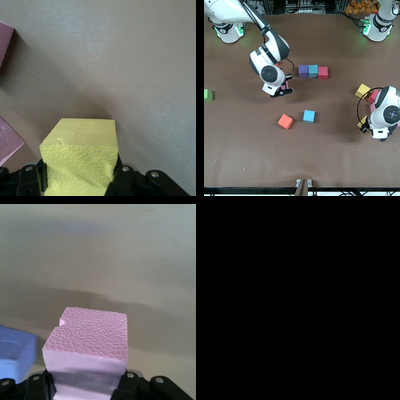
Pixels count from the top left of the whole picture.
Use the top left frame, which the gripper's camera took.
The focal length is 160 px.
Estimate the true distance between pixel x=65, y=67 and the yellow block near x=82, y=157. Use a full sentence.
Pixel x=65, y=67 and the yellow block near x=82, y=157 are 101 mm apart.
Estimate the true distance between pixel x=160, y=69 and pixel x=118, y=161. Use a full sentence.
Pixel x=160, y=69 and pixel x=118, y=161 are 104 mm apart.
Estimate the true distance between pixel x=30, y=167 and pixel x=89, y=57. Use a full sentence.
Pixel x=30, y=167 and pixel x=89, y=57 are 119 mm apart.
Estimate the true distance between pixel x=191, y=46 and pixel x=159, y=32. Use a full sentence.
Pixel x=191, y=46 and pixel x=159, y=32 are 35 mm apart.
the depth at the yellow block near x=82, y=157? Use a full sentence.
The distance from the camera to the yellow block near x=82, y=157 comes out to 119 mm.
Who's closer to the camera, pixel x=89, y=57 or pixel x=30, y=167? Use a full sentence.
Checking pixel x=89, y=57 against pixel x=30, y=167, the one with less depth is pixel x=30, y=167.
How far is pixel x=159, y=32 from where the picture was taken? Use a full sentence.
Pixel x=159, y=32 appears at a camera distance of 163 mm.
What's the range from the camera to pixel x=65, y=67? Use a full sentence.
Seen from the camera, pixel x=65, y=67 lies at a depth of 176 mm.
